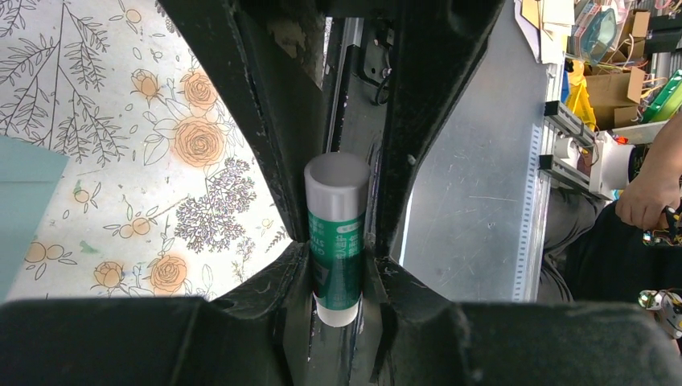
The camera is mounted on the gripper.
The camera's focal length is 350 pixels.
Prompt: Grasp planning: width of the glue stick seen at column 337, row 170?
Response: Roughly 17 mm.

Prompt: please estimate depth for the envelope seen at column 31, row 166
Response: 213 mm from the camera.

Prompt: Camera distance of the glue stick seen at column 337, row 170?
Response: Its depth is about 102 mm.

